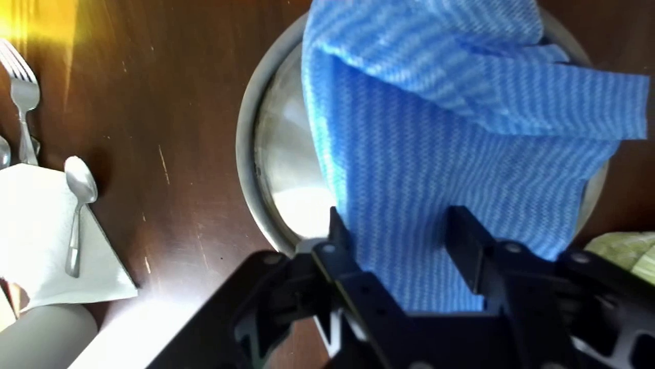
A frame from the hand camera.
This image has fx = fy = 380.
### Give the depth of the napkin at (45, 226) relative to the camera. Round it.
Around 40 centimetres.

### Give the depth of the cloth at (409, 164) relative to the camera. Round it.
Around 15 centimetres.

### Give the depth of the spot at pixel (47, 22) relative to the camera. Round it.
Around 31 centimetres.

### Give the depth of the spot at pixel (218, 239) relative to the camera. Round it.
Around 37 centimetres.

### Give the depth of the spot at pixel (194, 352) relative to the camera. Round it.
Around 8 centimetres.

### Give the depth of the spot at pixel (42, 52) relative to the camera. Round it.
Around 32 centimetres.

